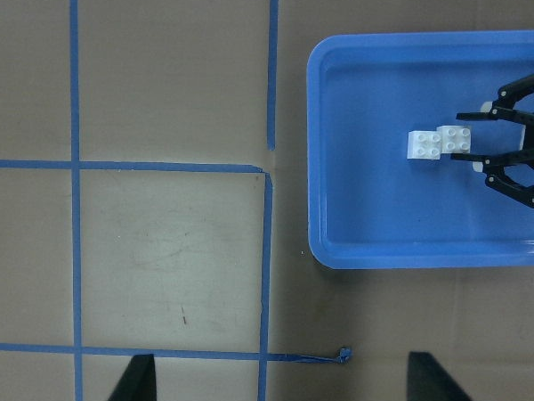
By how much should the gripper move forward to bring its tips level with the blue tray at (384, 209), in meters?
Still 0.347 meters.
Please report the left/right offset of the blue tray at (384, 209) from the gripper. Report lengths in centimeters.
Just about 15.1 centimeters right.
